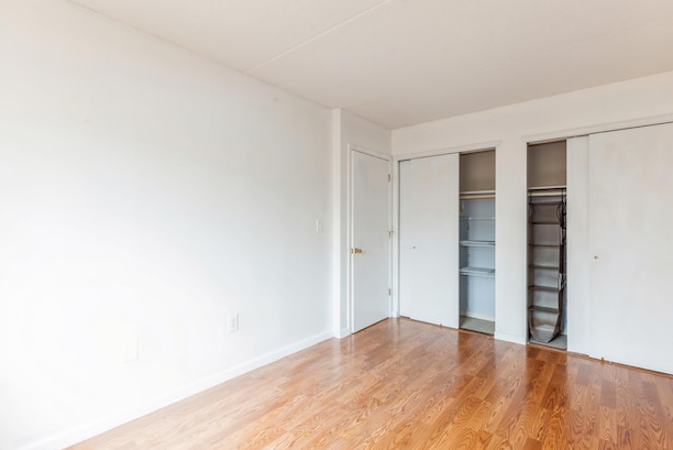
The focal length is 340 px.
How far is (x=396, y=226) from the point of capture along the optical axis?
4209 mm

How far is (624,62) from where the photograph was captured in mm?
2499

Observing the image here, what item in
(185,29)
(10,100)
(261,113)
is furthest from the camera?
(261,113)

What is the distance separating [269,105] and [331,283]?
1.80m

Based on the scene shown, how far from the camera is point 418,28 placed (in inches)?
80.8

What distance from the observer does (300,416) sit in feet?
6.78

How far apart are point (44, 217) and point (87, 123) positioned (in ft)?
1.80

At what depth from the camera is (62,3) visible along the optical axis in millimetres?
1754

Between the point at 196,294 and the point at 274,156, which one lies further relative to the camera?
the point at 274,156

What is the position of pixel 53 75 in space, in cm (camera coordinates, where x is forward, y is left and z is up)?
(173, 146, 77)

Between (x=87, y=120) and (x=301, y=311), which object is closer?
(x=87, y=120)

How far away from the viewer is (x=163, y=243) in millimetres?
2147

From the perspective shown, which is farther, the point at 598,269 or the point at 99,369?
the point at 598,269

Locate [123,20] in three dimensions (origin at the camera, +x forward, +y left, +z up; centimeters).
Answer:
(195, 123, 118)

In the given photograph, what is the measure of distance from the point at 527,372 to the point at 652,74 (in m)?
2.53

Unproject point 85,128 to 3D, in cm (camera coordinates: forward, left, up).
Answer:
(184, 137, 53)

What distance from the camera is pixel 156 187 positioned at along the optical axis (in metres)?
2.12

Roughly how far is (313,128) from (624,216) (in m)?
2.76

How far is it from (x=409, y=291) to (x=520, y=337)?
126cm

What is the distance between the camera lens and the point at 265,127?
2813 millimetres

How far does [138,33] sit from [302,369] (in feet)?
8.51

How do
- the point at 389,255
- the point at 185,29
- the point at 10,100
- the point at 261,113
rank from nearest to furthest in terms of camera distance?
the point at 10,100
the point at 185,29
the point at 261,113
the point at 389,255

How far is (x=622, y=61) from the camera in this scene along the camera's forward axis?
248 centimetres
